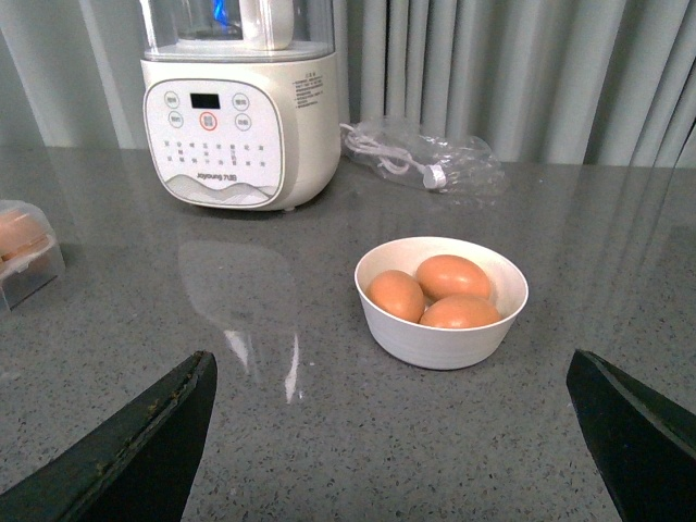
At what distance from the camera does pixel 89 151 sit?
2.398ft

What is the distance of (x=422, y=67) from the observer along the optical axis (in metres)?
0.628

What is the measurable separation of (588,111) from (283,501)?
0.674 meters

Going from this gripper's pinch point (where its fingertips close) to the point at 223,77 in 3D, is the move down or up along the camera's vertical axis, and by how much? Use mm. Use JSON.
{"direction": "up", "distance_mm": 200}

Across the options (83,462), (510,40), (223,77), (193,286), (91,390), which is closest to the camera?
(83,462)

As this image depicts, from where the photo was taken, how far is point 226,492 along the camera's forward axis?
0.218 m

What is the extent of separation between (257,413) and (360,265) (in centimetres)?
12.4

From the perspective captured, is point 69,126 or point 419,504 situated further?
point 69,126

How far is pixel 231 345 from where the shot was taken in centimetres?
31.4

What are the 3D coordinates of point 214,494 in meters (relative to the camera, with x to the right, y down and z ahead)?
(-0.068, 0.115, 0.217)

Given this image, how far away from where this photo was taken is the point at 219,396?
27.2 centimetres

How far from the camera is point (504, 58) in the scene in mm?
630

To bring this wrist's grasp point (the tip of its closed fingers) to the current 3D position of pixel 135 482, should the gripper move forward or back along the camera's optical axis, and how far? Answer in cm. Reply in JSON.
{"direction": "back", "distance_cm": 2.9}

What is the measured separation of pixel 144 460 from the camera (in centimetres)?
7.3

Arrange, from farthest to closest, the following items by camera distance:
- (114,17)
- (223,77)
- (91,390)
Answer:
(114,17), (223,77), (91,390)

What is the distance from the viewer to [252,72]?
0.405m

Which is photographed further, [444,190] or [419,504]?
[444,190]

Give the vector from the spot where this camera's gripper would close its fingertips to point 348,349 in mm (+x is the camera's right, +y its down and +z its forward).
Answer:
(-8, 37, 209)

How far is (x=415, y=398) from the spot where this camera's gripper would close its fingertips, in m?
0.184

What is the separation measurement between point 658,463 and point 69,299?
40.8 cm

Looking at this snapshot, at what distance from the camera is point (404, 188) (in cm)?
57.6

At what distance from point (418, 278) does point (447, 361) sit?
8.0 centimetres

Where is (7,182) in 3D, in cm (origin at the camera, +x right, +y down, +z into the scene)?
(-48.5, -12.0, 60.8)

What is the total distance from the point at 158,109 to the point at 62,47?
433 millimetres

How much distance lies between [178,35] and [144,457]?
1.638 feet

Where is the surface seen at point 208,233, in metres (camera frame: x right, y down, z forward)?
(-0.151, -0.036, 0.466)

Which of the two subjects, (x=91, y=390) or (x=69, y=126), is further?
(x=69, y=126)
